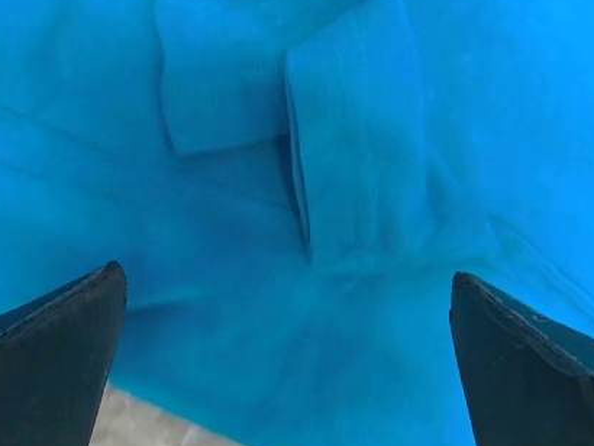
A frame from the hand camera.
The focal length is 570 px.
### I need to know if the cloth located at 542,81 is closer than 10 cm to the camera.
Nope.

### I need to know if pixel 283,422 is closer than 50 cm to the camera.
Yep.

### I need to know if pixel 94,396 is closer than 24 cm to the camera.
Yep.

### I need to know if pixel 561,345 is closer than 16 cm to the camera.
Yep.

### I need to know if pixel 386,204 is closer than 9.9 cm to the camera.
Nope.

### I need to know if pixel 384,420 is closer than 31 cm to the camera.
Yep.

